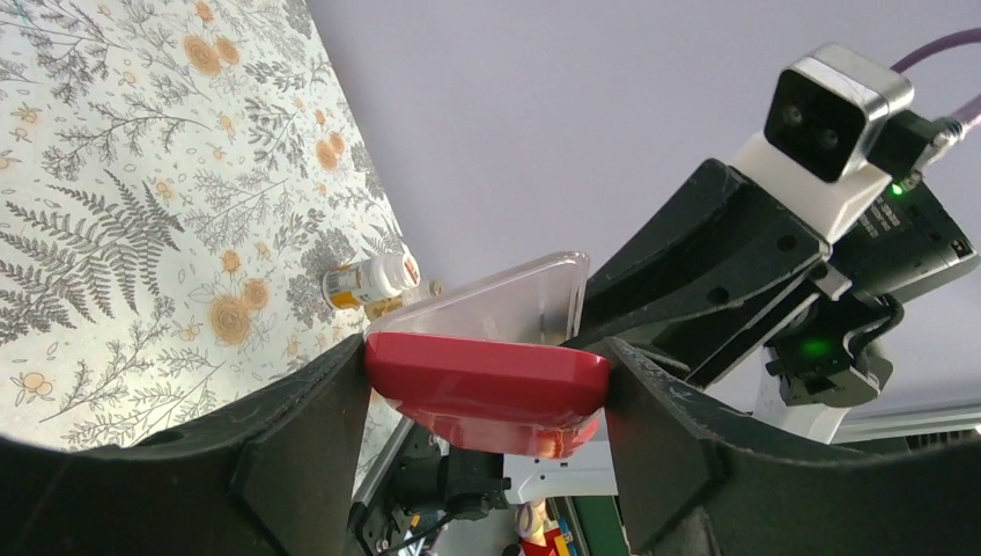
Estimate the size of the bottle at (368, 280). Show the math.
Real span ≈ 11.4 cm
Opposite edges: (323, 293), (416, 268)
Span in pixels = √((416 − 323)² + (293 − 268)²) = 96 px
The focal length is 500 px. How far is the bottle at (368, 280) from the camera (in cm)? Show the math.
Depth = focal length × real span ÷ span in pixels = 500 × 11.4 ÷ 96 = 59.4 cm
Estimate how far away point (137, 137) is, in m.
0.402
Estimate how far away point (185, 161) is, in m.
0.441
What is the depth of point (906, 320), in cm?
71.4
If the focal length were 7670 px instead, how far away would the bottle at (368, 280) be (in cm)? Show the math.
Depth = focal length × real span ÷ span in pixels = 7670 × 11.4 ÷ 96 = 910.8 cm
